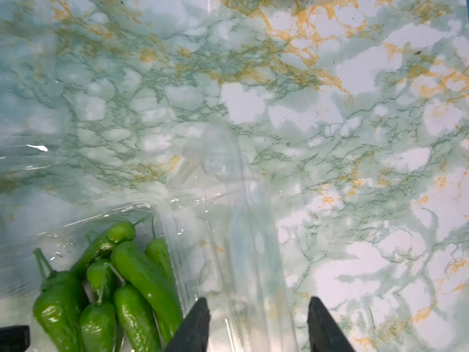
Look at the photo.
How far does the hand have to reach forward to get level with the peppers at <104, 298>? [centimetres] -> 6.1 cm
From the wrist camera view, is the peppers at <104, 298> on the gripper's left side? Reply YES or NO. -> YES
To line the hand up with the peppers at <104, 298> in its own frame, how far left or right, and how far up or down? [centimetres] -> left 11.2 cm / down 7.2 cm
